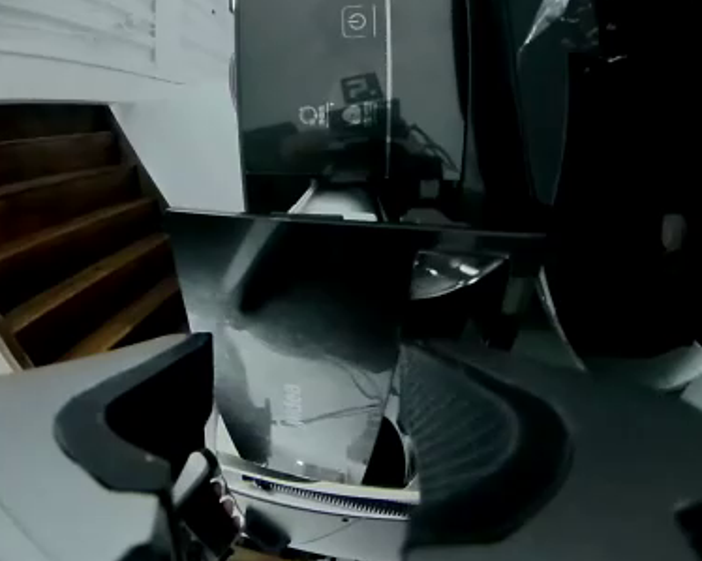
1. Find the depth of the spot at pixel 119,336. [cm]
Somewhere near 107.9 centimetres.
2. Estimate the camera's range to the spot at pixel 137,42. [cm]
139.0 centimetres or so.
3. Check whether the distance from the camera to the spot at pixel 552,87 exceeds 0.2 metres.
No.
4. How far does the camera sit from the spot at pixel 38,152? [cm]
Looks like 82.7 centimetres.
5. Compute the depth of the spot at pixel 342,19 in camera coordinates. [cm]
11.0 centimetres from the camera.
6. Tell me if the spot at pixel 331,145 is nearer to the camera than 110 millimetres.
No.
